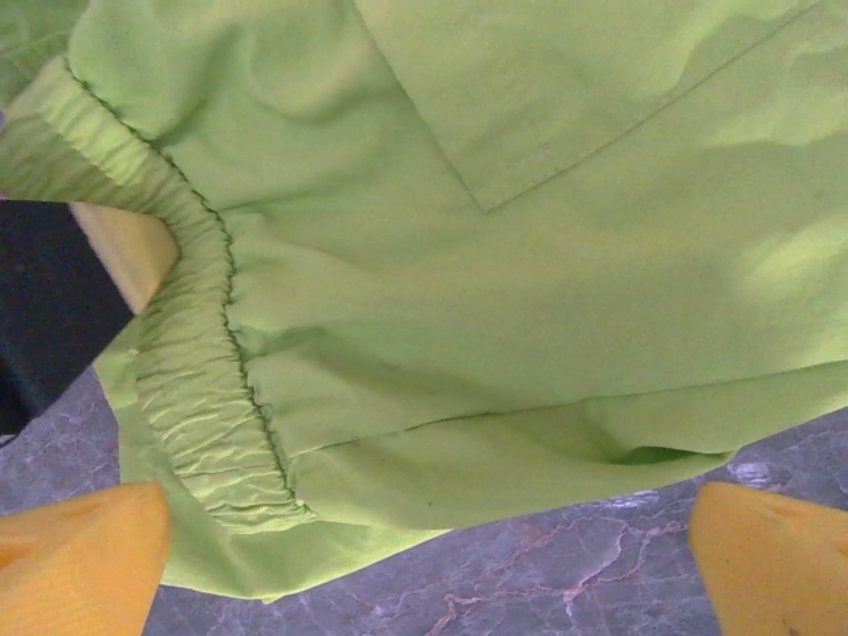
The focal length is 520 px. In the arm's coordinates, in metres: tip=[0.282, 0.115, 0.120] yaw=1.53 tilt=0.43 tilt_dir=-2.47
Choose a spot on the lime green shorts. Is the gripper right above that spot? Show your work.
Lime green shorts: at (530, 265)
Going straight down, the gripper lands at: (500, 393)
Offset right in the picture ≈ 0.009 m
Offset up in the picture ≈ 0.040 m
Picture right, in the arm's axes = (cos(yaw), sin(yaw)) = (cos(1.53), sin(1.53)) = (0.041, 0.999)
Picture up, in the arm's axes = (-sin(yaw), cos(yaw)) = (-0.999, 0.041)
Move = offset right · picture right + offset up · picture up = 0.009 · (0.041, 0.999) + 0.040 · (-0.999, 0.041) = (-0.040, 0.011) m
Goal = tip + move = (0.282, 0.115) + (-0.040, 0.011) = (0.242, 0.126) m
Distance to move = √((-0.040)² + 0.011²) = 0.041 m
Lined up (within 0.02 m)? 0.041 ≥ 0.02, so no
